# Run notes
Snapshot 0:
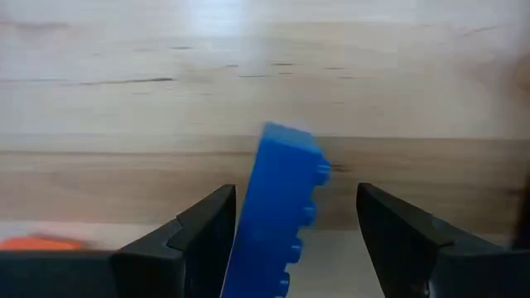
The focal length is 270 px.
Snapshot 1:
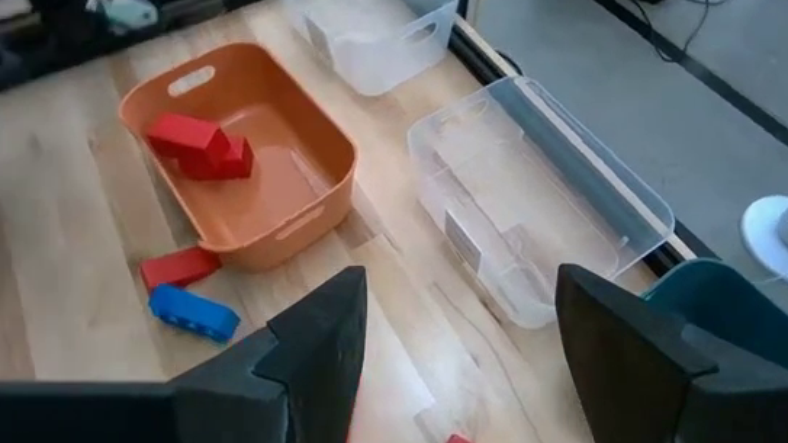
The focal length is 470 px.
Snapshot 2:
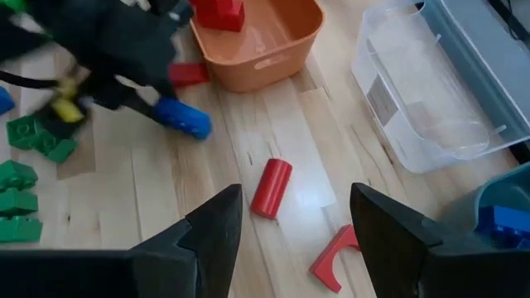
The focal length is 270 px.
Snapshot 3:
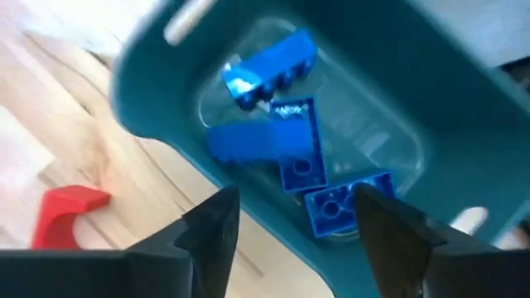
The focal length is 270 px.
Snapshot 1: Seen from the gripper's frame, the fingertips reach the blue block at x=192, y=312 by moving 18.3cm to the left, 15.0cm down and 21.7cm forward.
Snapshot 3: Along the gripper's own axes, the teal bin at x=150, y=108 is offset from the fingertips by 7.6cm to the left, 2.5cm up and 5.2cm forward.
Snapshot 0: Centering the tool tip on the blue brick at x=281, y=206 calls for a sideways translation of 0.6cm to the left.
